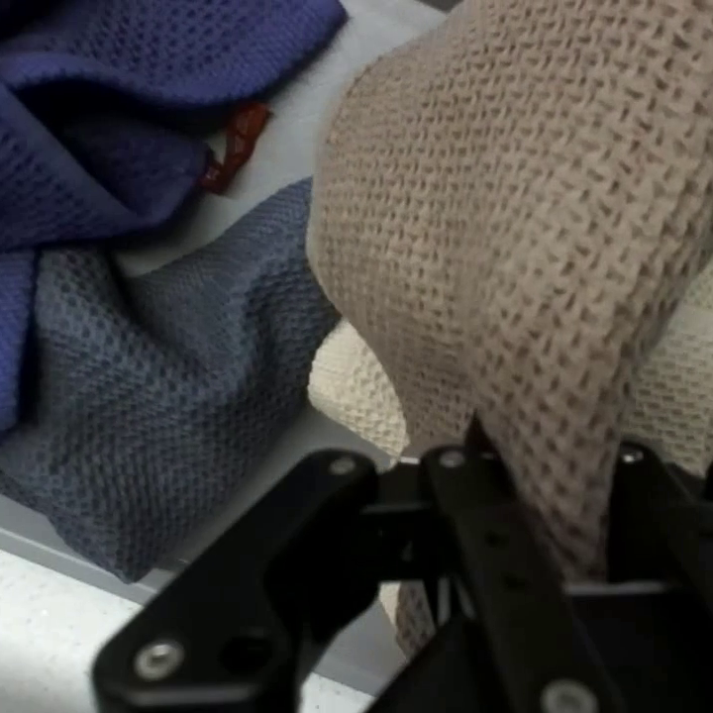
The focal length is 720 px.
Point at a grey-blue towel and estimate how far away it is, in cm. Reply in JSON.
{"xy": [164, 386], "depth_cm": 25.2}
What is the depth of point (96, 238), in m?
0.25
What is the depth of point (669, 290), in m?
0.11
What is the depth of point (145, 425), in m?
0.26
